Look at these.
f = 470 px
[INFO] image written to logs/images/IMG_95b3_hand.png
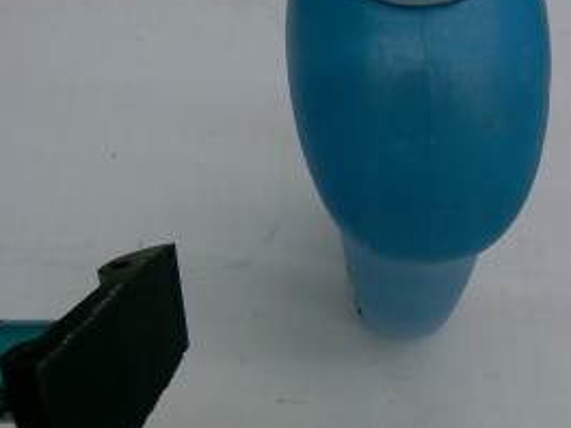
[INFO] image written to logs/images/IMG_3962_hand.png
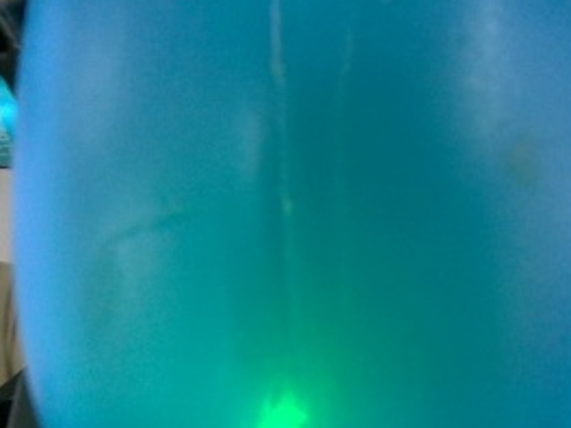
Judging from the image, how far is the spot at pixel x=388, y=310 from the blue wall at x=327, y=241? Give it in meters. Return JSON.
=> {"estimate_m": 0.010}
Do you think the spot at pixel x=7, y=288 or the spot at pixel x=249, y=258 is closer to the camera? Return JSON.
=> {"estimate": "spot at pixel x=249, y=258"}
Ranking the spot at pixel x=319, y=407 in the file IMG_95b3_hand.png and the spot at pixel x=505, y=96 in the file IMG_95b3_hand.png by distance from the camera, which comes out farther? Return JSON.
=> {"estimate": "spot at pixel x=319, y=407 in the file IMG_95b3_hand.png"}
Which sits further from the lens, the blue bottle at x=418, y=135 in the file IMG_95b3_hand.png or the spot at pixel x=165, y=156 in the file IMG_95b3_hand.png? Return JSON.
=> {"estimate": "spot at pixel x=165, y=156 in the file IMG_95b3_hand.png"}
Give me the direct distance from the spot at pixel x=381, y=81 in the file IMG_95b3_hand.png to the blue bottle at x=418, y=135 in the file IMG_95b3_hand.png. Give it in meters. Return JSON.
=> {"estimate_m": 0.011}
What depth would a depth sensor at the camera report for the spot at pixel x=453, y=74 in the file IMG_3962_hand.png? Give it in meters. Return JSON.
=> {"estimate_m": 0.051}
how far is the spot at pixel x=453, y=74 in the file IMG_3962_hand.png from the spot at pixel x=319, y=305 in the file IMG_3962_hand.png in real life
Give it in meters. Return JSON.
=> {"estimate_m": 0.030}
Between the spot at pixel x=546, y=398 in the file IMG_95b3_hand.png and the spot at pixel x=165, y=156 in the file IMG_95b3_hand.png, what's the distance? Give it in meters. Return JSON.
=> {"estimate_m": 0.236}
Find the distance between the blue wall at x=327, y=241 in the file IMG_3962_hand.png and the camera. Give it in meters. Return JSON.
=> {"estimate_m": 0.051}
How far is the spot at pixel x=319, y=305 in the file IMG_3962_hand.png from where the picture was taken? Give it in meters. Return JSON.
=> {"estimate_m": 0.051}
